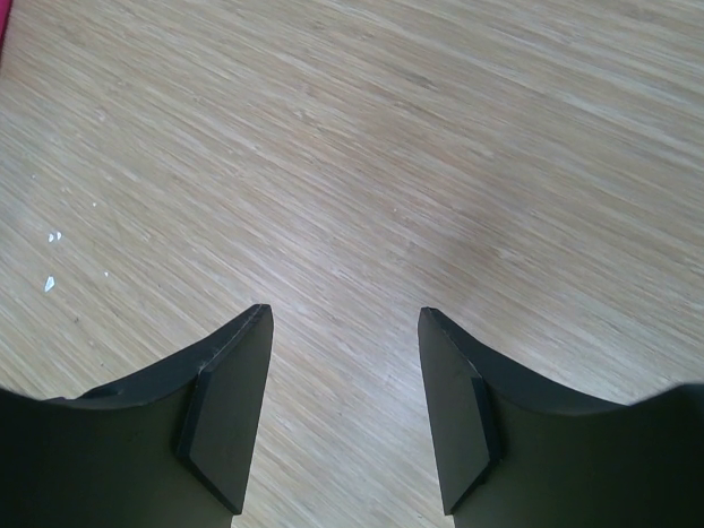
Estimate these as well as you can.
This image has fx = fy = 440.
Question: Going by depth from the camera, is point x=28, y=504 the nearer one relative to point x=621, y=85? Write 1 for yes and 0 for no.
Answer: 1

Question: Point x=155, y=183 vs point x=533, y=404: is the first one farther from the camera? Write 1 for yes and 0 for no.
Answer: 1

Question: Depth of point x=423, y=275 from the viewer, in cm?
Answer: I'd estimate 27.2 cm.

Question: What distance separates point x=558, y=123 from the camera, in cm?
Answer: That's 24.3 cm.

